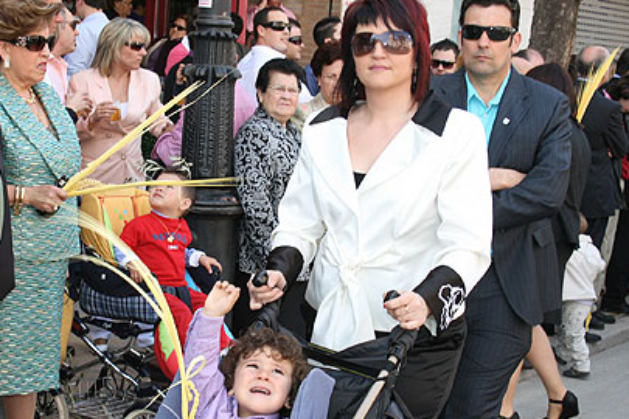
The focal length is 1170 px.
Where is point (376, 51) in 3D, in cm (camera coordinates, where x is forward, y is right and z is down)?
(402, 21, -54)

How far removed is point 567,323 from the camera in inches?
347

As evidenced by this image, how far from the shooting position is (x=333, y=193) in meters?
4.09

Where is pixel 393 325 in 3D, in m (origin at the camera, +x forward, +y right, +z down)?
(4.04, 0.27, 0.40)

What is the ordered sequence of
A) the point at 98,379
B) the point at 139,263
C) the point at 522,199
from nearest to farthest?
the point at 139,263 → the point at 522,199 → the point at 98,379

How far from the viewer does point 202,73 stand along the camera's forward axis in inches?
265

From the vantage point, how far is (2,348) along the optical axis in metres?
4.90

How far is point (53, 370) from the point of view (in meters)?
5.08

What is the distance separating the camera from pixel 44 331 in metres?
5.04

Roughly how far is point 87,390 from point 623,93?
6601mm

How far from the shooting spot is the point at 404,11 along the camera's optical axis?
4035 mm

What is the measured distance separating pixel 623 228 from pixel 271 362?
8.66m

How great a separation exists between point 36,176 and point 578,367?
5.35 m

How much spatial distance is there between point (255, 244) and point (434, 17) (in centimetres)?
1087

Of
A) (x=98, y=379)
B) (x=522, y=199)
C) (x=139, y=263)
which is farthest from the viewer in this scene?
(x=98, y=379)

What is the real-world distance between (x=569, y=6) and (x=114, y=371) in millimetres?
7498

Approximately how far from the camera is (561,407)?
754 cm

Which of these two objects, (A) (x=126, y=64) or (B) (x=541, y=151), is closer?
(B) (x=541, y=151)

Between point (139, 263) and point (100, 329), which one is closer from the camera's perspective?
point (139, 263)

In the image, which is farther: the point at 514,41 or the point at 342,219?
the point at 514,41

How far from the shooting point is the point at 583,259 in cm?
866

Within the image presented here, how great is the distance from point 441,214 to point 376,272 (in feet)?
0.98

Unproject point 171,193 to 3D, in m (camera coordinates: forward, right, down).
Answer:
(6.12, -0.75, -0.09)
